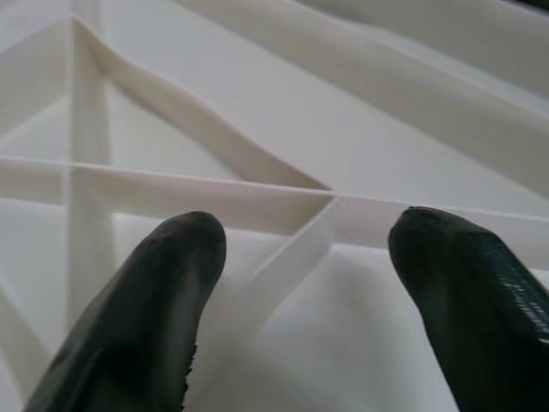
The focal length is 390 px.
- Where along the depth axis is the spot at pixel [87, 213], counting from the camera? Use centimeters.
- Looks like 12.7 centimeters.
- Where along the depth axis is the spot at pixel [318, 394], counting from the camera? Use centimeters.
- Looks like 10.6 centimeters.
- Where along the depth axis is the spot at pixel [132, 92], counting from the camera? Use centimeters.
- Looks like 16.9 centimeters.
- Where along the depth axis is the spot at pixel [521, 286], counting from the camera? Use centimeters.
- Looks like 6.1 centimeters.
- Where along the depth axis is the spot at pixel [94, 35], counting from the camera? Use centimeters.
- Looks like 17.0 centimeters.
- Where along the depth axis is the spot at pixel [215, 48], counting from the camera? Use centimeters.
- Looks like 19.0 centimeters.
